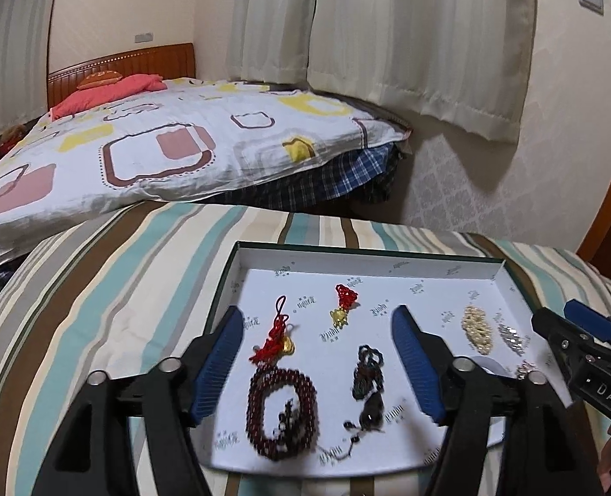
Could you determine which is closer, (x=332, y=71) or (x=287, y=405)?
(x=287, y=405)

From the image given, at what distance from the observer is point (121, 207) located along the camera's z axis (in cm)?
40.4

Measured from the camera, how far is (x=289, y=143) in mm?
644

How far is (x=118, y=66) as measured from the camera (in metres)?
1.48

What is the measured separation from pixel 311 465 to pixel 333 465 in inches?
0.60

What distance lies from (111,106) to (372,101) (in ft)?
4.34

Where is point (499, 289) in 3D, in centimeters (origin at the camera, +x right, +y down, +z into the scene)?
(25.2, 5.6, 28.8)

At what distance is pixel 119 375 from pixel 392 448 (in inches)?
8.85

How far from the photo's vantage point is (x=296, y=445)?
5.92 inches

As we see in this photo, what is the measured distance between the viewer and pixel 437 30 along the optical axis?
0.56 m

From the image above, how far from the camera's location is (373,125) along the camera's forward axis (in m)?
0.79

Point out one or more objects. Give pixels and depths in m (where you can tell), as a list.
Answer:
- striped cloth (140,266): 0.279 m
- bed (163,143): 0.524 m
- shallow white tray (362,261): 0.287 m
- dark red bead bracelet (283,412)
- dark bead string (369,381)

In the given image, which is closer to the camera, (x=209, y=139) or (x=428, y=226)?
(x=209, y=139)

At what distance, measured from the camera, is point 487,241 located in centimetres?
39.9

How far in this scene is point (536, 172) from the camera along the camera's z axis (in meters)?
0.57

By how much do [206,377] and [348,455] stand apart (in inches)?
5.57

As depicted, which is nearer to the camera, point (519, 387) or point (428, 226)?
point (519, 387)

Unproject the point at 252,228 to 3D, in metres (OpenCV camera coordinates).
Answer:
(-0.072, -0.026, 0.364)
